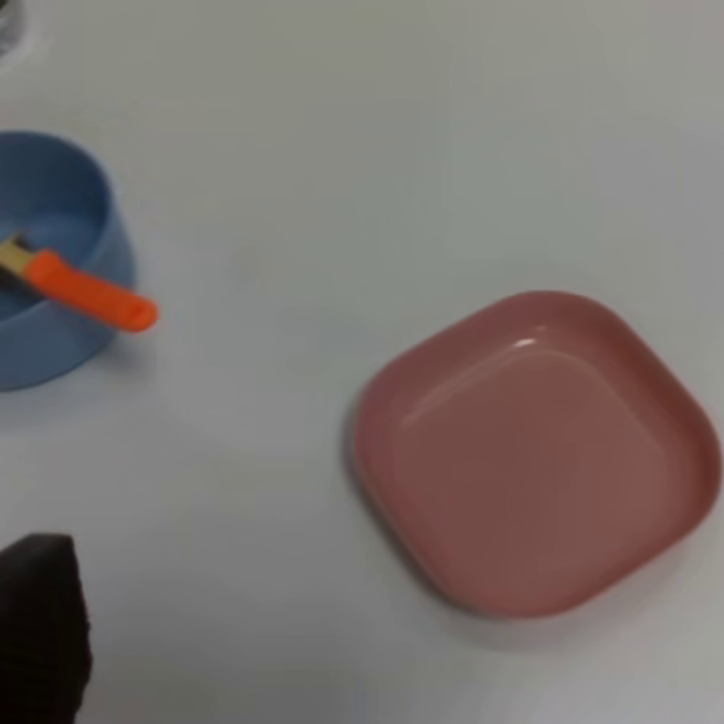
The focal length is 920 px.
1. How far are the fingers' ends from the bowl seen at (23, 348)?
about 33.4 centimetres
